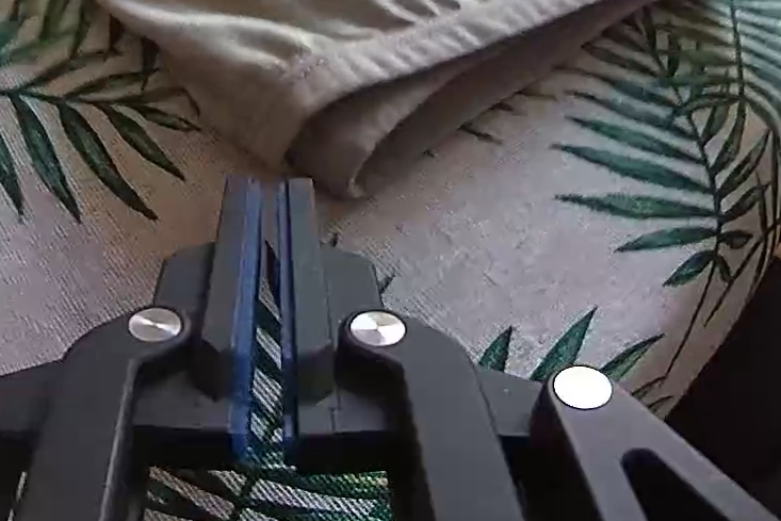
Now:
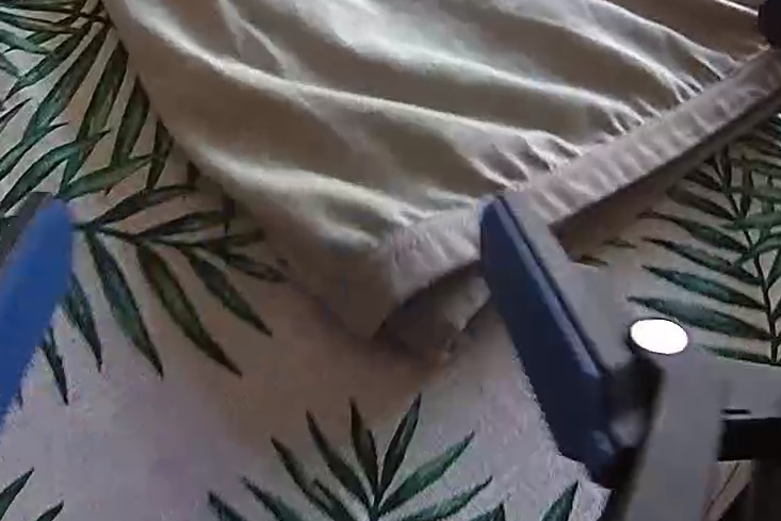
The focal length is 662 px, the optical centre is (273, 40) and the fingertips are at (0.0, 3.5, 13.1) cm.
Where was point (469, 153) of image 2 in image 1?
out of view
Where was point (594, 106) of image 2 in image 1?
out of view
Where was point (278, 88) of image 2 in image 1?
out of view
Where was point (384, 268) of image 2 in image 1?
[293, 85]
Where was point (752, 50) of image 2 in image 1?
out of view
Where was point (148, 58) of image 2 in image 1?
out of view
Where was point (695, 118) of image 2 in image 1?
out of view
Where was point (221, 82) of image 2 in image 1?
out of view
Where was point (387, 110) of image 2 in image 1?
out of view
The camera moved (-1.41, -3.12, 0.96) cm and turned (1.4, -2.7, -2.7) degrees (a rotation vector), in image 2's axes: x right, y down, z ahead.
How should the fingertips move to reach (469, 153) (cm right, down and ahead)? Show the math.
In image 1: out of view, so can't triangulate
Depth: about 14.5 cm
Right of the camera: about 4.5 cm
Down from the camera: about 2.6 cm
From the fingertips = (right, down, depth) - fingertips = (4.5, 2.6, 14.5) - (0.0, 3.5, 13.1) = (4.5, -0.9, 1.4) cm
If I closed now, would that point be between the fingertips? no
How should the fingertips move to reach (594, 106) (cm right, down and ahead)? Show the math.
In image 1: out of view, so can't triangulate
Depth: about 16.0 cm
Right of the camera: about 8.5 cm
Down from the camera: about 1.7 cm
From the fingertips = (right, down, depth) - fingertips = (8.5, 1.7, 16.0) - (0.0, 3.5, 13.1) = (8.5, -1.8, 2.9) cm
If I closed now, would that point be between the fingertips? no
